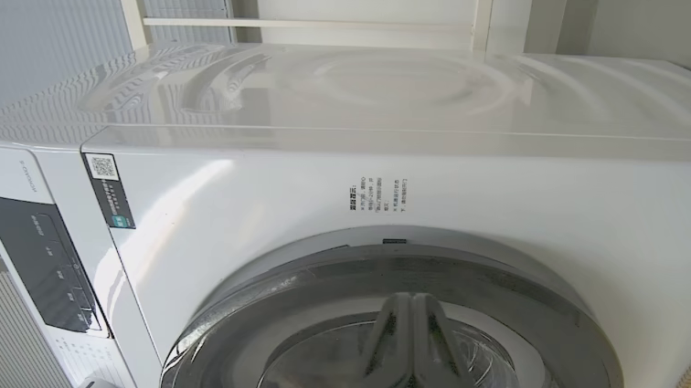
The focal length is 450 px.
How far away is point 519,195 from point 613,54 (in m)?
0.658

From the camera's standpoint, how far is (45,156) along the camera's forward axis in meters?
0.372

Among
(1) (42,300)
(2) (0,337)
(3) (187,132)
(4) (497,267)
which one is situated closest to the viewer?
(4) (497,267)

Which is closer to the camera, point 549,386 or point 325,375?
point 549,386

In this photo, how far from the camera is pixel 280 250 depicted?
1.257ft

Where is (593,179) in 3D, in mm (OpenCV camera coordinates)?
(194, -12, 327)

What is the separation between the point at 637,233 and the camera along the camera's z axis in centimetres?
34.3

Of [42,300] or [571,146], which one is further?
[42,300]

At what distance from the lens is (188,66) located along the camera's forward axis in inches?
23.49

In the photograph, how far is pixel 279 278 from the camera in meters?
0.353

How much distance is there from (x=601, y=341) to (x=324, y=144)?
284mm

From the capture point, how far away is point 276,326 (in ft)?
1.272

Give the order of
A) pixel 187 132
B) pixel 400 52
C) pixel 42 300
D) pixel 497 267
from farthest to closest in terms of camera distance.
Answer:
pixel 400 52, pixel 42 300, pixel 187 132, pixel 497 267

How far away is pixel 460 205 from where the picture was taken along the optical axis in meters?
0.350

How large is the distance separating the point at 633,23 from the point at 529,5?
328mm

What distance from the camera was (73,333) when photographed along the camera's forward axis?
464mm

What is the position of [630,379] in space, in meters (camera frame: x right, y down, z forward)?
(0.302, 0.196, 0.421)

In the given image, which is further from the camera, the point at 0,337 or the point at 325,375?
the point at 0,337

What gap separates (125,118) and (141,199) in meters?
0.085

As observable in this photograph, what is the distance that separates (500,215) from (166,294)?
1.010 feet

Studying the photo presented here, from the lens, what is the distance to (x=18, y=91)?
120.6 cm

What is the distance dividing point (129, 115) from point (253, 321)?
21.6 cm

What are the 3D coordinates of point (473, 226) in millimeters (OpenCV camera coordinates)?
(107, 27, 358)
